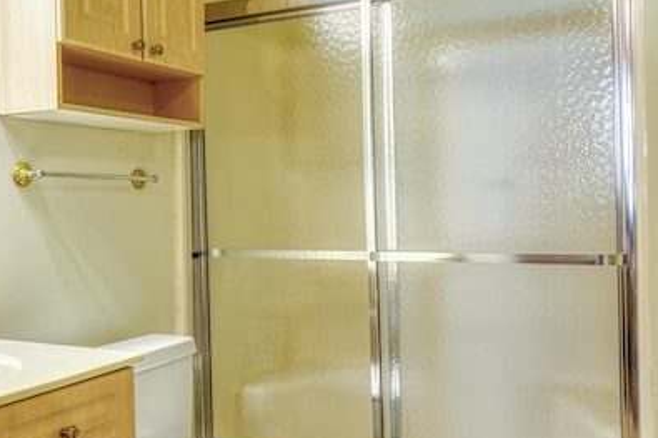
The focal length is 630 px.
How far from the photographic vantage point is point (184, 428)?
1883mm

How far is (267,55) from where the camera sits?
2367mm

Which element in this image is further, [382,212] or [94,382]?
[382,212]

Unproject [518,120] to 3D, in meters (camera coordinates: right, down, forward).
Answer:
(0.59, -0.30, 1.96)

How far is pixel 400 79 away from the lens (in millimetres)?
2133

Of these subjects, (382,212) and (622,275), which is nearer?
(622,275)

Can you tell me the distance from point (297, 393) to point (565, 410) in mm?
967

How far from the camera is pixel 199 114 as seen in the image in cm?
199

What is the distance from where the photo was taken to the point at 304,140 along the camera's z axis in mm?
2319

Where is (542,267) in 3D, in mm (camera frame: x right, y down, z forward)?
(650, 148, 1894)

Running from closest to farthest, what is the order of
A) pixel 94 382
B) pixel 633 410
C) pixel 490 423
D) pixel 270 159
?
1. pixel 94 382
2. pixel 633 410
3. pixel 490 423
4. pixel 270 159

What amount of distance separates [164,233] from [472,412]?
1.20 meters

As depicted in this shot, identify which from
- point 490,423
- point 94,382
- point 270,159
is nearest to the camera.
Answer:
point 94,382

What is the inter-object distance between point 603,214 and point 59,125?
5.08ft

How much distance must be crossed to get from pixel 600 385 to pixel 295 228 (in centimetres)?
115

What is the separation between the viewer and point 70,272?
1.83m

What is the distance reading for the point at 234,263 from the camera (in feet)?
7.71

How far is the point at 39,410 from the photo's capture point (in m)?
1.08

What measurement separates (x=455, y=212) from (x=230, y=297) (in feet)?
2.92

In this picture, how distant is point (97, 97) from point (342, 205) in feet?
2.82

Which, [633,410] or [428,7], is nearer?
[633,410]

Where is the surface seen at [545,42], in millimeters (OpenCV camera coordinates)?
(650, -527, 1906)

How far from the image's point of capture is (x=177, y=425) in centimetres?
185
